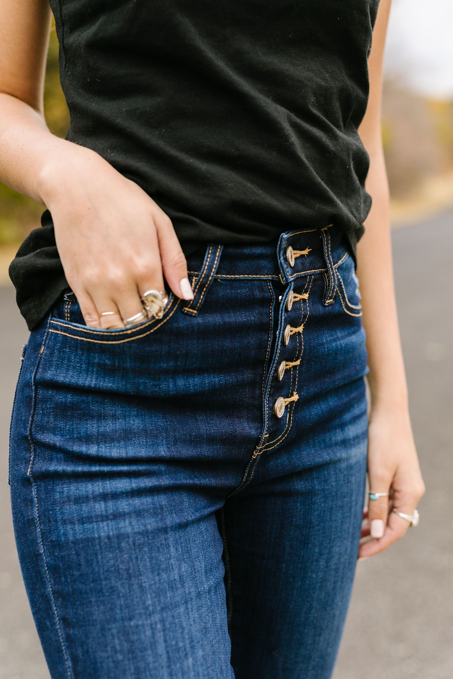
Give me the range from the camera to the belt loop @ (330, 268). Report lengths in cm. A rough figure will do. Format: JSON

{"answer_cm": 63}

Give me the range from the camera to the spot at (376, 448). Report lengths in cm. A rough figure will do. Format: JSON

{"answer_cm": 73}

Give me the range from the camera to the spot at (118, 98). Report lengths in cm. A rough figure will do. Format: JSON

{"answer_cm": 58}

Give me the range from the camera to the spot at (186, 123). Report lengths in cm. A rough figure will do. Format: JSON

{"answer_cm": 57}

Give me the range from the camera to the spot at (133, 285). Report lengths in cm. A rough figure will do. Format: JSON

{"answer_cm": 56}

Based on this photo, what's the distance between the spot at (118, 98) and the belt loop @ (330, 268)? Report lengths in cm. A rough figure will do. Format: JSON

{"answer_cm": 19}

